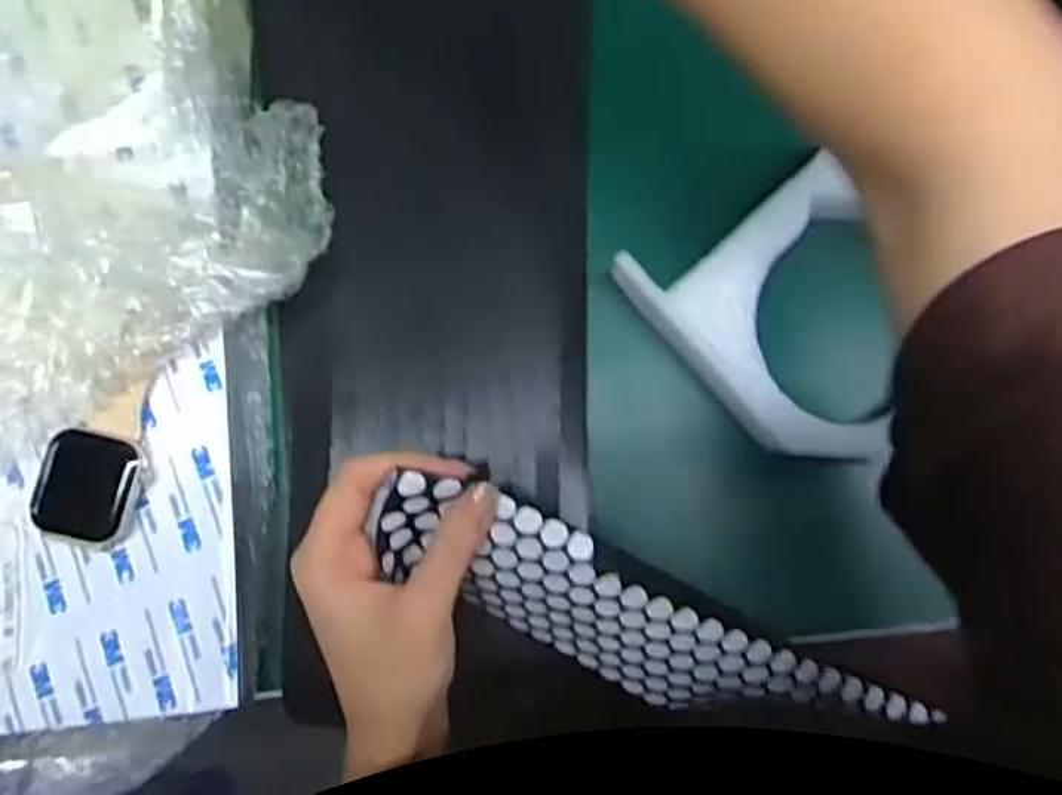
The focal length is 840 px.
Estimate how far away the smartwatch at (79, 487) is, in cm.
31.5
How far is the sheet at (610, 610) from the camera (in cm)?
31.9
